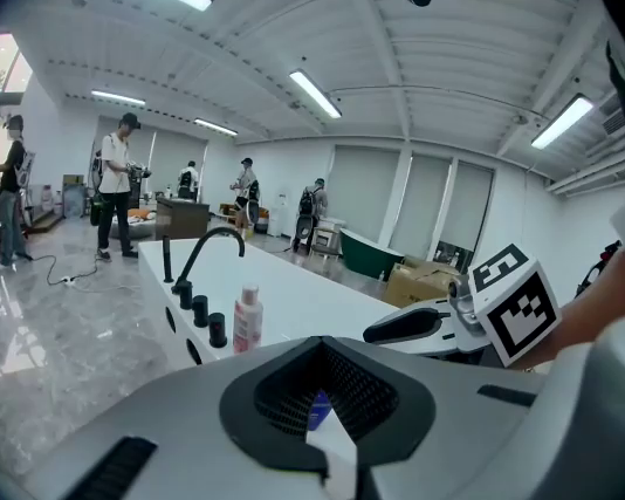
Estimate the camera's range to the spot at pixel (173, 153).
~4.20 m
Estimate the camera's range to the spot at pixel (392, 155).
~3.18 m
Estimate the camera's range to the spot at pixel (430, 266).
~2.29 m
Estimate the camera's range to the spot at pixel (336, 194).
~3.89 m
Estimate the camera's range to the spot at pixel (350, 163).
~3.63 m
Estimate the camera's range to the spot at pixel (279, 207).
~4.52 m
